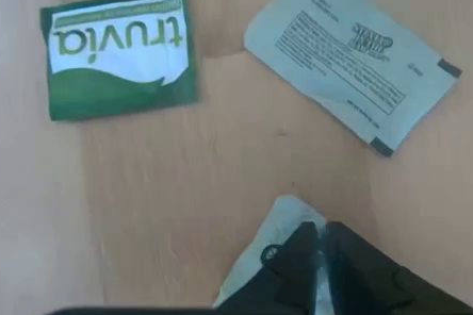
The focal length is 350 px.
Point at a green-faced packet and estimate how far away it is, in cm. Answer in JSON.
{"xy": [118, 53], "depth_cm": 11.4}
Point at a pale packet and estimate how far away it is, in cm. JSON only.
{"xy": [283, 216], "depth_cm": 11.2}
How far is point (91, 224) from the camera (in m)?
0.119
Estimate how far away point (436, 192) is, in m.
0.107
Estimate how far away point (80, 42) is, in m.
0.115
